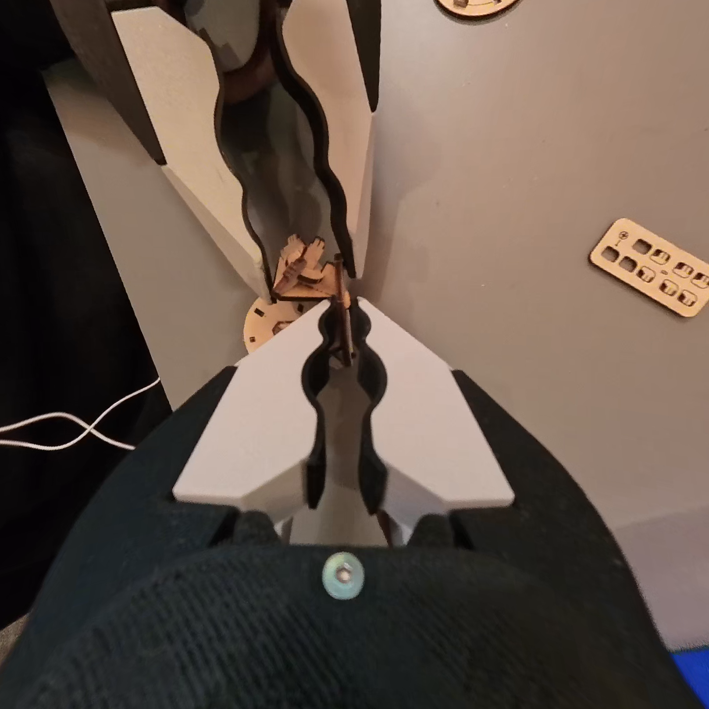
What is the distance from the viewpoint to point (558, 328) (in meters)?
0.184

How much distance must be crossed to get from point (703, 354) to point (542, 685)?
19.9 cm

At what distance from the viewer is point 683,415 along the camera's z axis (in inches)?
7.03

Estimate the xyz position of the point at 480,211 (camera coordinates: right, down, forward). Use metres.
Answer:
(0.066, -0.076, 0.183)

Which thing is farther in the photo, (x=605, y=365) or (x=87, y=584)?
(x=605, y=365)

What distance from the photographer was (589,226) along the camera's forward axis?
175 mm

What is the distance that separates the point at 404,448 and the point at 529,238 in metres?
0.155

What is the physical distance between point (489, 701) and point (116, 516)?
6.0 centimetres

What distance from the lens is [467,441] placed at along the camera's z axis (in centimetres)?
7.6

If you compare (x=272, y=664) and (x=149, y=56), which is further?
(x=149, y=56)

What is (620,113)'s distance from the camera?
0.544 ft

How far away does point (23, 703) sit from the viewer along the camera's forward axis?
43mm

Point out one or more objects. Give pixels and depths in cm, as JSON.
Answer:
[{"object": "slotted wooden disc", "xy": [260, 322], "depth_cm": 20.3}]

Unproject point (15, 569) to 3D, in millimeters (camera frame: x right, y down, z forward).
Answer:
(-251, 157, 267)

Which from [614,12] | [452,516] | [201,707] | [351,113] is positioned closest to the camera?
[201,707]

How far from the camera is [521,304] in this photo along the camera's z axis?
0.185 metres

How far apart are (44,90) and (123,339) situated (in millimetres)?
183

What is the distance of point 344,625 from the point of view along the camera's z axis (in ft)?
0.156
